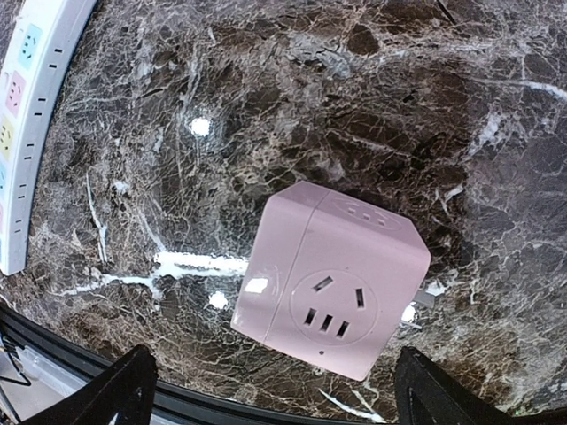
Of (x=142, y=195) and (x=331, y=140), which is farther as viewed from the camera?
(x=142, y=195)

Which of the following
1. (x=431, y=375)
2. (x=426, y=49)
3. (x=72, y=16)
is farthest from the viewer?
(x=72, y=16)

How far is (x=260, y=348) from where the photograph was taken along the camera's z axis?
0.185 meters

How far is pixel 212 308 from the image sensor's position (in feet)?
0.621

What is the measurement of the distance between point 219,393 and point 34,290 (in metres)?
0.250

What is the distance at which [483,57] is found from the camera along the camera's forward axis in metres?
0.114

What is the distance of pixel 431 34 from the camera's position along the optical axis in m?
0.119

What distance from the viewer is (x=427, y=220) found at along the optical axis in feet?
0.460

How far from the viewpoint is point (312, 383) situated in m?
0.180

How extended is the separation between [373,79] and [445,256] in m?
0.097

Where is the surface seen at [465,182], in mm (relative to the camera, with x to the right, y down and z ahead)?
(95, -15, 130)

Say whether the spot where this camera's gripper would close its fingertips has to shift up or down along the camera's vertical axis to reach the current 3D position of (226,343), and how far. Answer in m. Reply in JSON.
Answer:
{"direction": "down", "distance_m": 0.036}

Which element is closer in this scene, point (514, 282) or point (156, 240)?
point (514, 282)

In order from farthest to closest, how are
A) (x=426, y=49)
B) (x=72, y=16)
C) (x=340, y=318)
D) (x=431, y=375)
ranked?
(x=72, y=16) > (x=426, y=49) > (x=340, y=318) > (x=431, y=375)

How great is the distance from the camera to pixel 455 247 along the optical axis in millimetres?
138

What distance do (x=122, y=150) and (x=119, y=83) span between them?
0.153ft

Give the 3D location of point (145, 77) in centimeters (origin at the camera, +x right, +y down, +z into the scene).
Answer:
(-8.3, -8.7, 16.9)

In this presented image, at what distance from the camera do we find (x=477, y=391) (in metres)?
0.147

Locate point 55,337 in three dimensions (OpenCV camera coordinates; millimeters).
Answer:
(-262, 148, 275)

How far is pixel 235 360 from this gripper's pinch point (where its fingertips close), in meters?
0.116

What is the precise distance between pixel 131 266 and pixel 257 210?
0.362ft

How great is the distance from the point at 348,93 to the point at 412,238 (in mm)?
79

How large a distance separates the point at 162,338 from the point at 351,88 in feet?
0.703

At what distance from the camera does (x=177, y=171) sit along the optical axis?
0.175 m

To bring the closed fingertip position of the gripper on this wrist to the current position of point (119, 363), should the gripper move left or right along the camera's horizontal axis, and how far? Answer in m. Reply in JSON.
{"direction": "left", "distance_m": 0.048}

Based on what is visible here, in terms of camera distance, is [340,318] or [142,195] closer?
[340,318]

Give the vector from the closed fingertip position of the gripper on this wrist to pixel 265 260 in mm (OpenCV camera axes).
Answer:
(-4, -36, 9)
